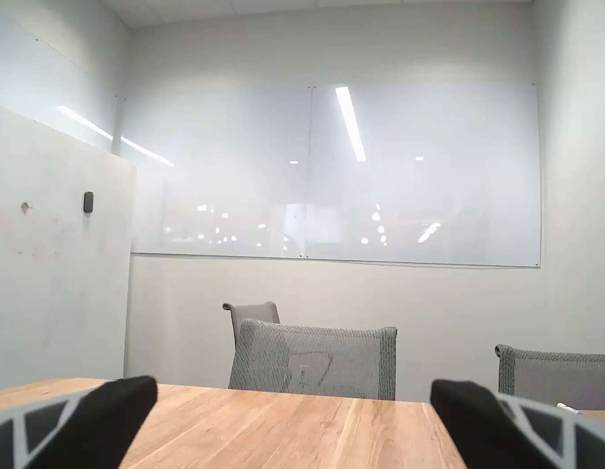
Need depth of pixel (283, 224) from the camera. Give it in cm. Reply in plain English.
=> Measured from the camera, pixel (283, 224) is 303 centimetres away.
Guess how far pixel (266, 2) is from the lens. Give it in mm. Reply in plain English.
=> The distance from the camera to pixel (266, 2) is 3163 millimetres.
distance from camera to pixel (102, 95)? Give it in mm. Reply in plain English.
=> From the lens, pixel (102, 95) is about 3171 millimetres away.
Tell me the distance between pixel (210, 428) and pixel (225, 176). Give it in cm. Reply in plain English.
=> Pixel (225, 176) lies at a distance from pixel (210, 428) of about 257 centimetres.
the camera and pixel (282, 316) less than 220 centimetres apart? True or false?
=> false
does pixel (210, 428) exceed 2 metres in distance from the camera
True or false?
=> false
